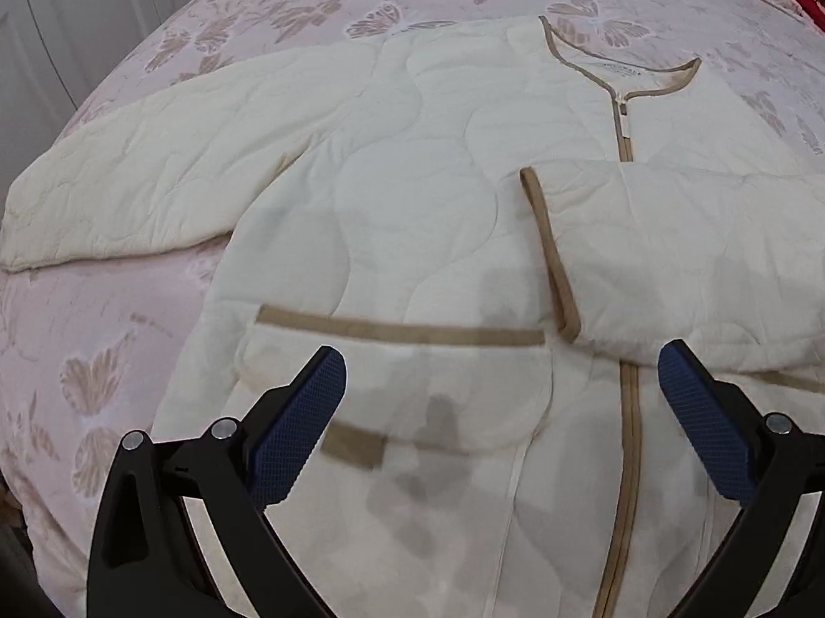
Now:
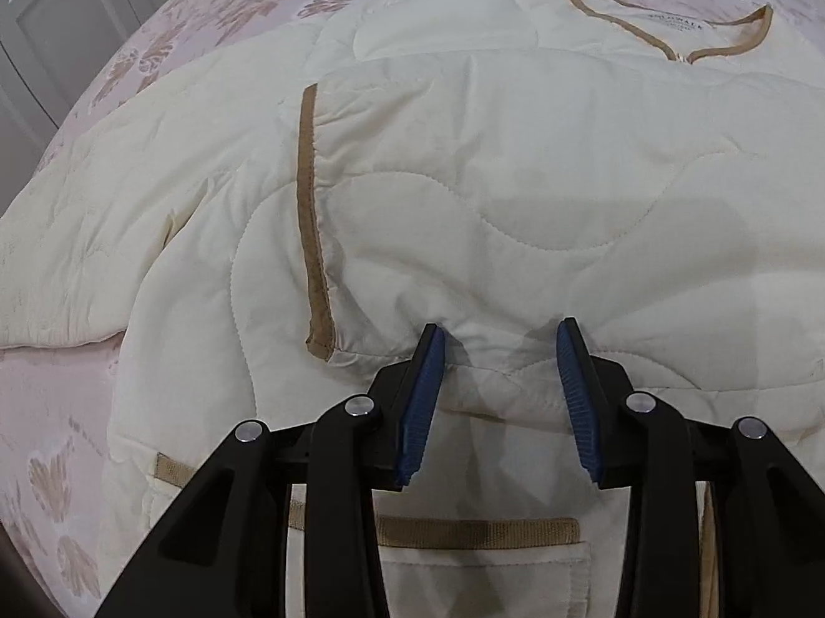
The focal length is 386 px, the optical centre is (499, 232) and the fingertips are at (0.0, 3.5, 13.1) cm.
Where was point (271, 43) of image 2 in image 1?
[339, 52]
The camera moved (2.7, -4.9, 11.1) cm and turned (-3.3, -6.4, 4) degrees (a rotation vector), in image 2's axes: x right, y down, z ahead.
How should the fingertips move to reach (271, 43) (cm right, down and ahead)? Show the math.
In image 1: (339, 52)
Lens distortion: too large to triangulate
Depth ≈ 19.6 cm
Right of the camera ≈ -14.8 cm
Down from the camera ≈ -12.3 cm
From the fingertips = (right, down, depth) − fingertips = (-14.8, -12.3, 19.6) − (0.0, 3.5, 13.1) = (-14.8, -15.8, 6.5) cm
Between the fingers? no
